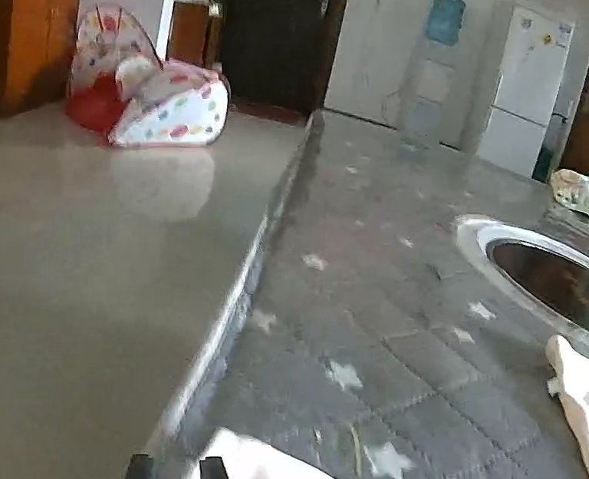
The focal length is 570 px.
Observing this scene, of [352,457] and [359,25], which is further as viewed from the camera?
[359,25]

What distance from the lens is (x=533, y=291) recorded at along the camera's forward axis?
0.54m

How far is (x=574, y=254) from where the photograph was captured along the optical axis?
724 mm

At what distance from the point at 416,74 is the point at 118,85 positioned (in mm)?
2337

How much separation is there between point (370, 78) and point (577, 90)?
174.8 cm

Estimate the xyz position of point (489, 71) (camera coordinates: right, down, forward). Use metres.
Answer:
(1.515, -1.299, 4.052)

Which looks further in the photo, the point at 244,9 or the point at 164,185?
the point at 244,9

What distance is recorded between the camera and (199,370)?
0.29m

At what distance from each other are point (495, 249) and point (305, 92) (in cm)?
411.2

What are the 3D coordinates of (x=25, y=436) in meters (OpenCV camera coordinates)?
(-0.544, 0.397, 1.022)

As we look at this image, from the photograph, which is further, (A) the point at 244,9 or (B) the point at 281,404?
(A) the point at 244,9

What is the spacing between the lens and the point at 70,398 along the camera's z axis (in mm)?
1167

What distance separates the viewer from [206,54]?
403.0 centimetres

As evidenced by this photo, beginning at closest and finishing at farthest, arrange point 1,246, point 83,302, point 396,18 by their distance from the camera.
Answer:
point 83,302 < point 1,246 < point 396,18

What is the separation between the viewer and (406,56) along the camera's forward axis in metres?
4.32

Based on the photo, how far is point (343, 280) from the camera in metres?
0.43

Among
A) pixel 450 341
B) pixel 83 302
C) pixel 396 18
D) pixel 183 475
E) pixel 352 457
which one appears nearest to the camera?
pixel 183 475

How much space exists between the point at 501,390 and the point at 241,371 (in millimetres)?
177

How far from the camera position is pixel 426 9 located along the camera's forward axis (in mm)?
4167

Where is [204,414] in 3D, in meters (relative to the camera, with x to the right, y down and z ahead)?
(-0.041, 0.082, 0.255)

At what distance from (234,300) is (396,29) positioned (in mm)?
4347

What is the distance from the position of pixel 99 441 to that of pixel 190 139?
216.9 cm

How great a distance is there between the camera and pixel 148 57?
11.324ft
